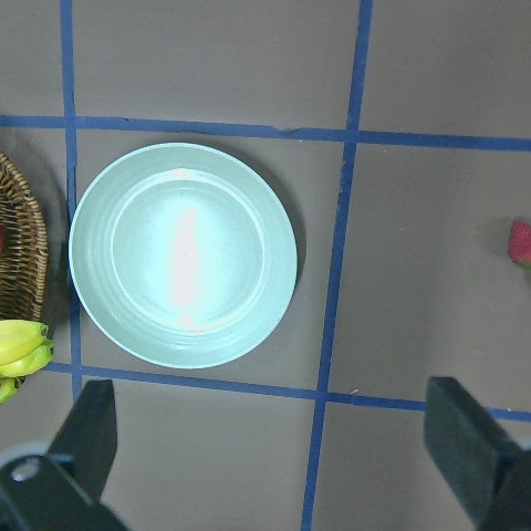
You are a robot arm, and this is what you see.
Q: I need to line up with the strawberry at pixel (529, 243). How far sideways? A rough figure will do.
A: 8 inches right
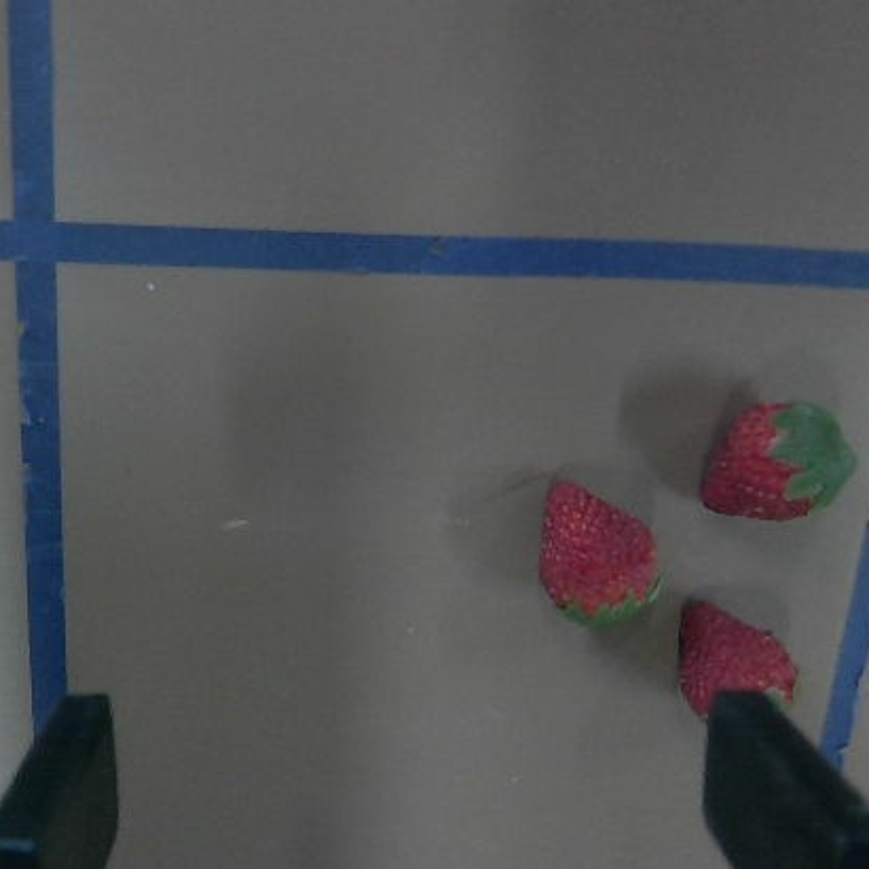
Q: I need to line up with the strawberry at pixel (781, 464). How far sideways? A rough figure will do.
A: 4 inches right
